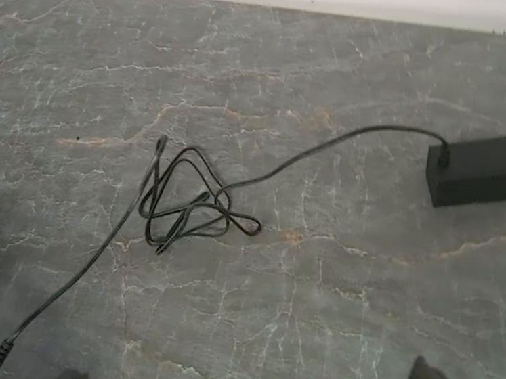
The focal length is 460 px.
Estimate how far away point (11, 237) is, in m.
0.367
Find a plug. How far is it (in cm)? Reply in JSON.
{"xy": [478, 170], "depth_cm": 26.8}
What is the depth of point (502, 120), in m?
0.322
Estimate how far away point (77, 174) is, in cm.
38.8
